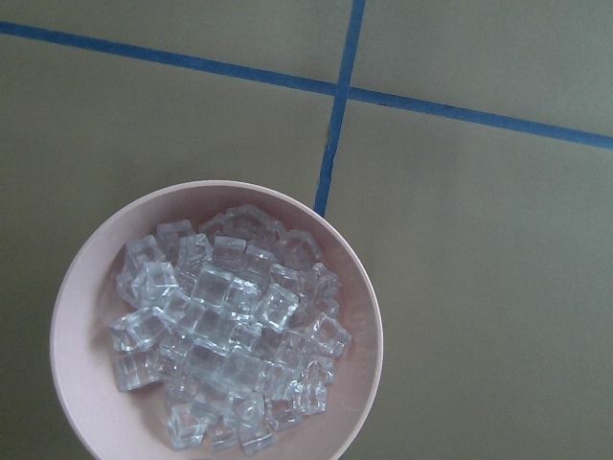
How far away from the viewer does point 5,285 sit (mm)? 362 mm
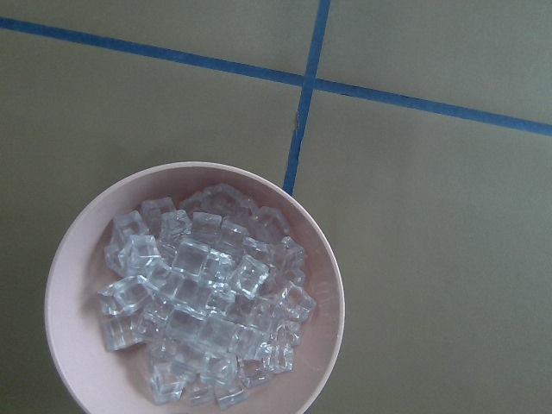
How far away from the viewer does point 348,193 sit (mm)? 367 mm
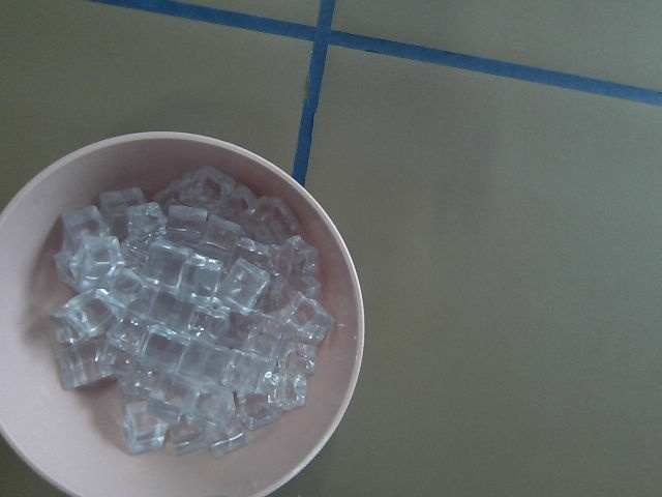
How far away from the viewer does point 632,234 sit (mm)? 351 mm
